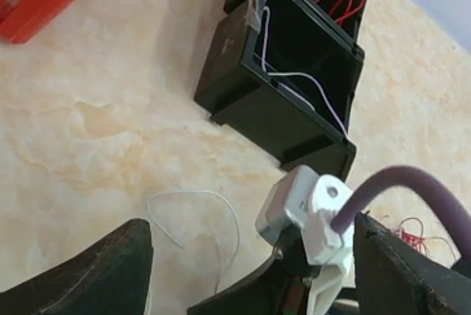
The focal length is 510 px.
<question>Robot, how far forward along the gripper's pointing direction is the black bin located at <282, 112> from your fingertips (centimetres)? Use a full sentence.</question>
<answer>Counting only the direction the gripper points, the black bin located at <282, 112> is ahead of the jaw tips by 22.6 centimetres.</answer>
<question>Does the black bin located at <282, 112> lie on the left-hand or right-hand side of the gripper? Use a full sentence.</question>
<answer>Aligning the TCP with the black bin located at <282, 112> requires a shift to the right.</answer>
